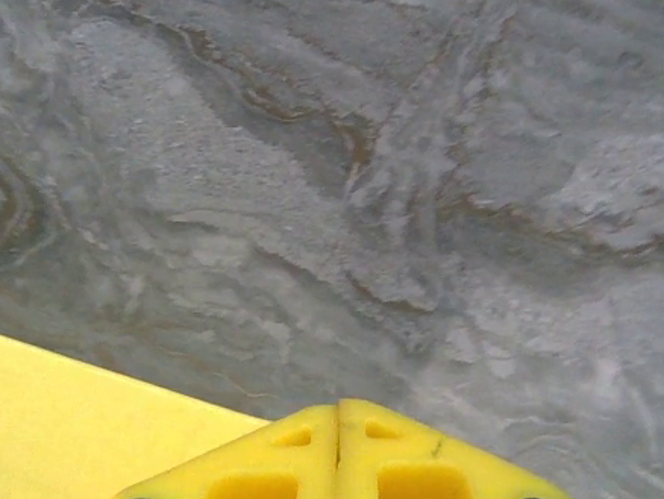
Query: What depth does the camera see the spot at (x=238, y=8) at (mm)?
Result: 317 mm
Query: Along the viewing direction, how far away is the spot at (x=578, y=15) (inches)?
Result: 13.7 in
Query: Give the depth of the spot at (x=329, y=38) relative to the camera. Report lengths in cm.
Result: 31.5 cm
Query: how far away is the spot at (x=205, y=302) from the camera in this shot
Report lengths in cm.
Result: 24.4 cm
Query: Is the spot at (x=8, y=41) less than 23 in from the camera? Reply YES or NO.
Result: YES
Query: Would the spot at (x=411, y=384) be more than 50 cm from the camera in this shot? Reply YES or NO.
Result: NO
